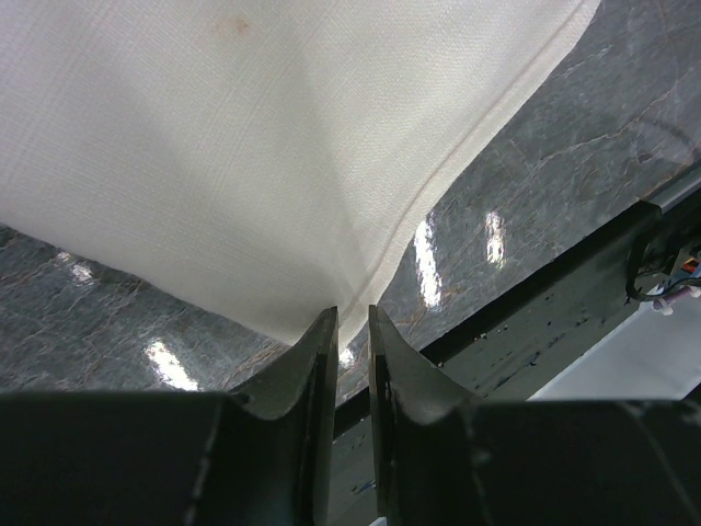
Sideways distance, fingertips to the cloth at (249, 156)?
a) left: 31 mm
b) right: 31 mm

a) left: 31 mm

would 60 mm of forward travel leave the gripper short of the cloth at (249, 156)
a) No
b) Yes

a) No

